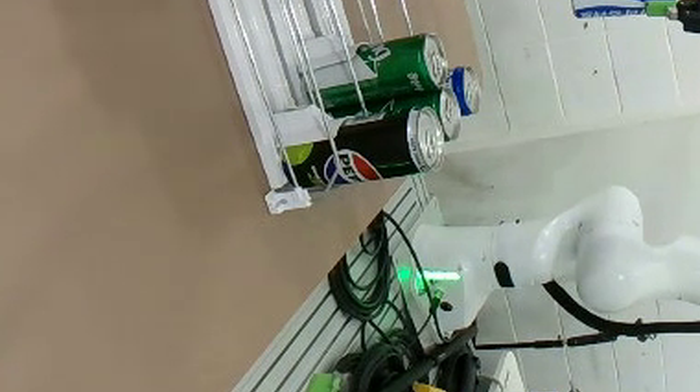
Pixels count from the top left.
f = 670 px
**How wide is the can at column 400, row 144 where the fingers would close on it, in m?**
Something like 0.048 m.

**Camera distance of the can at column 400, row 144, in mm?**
The depth is 526 mm.

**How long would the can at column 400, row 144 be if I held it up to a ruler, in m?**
Roughly 0.134 m.

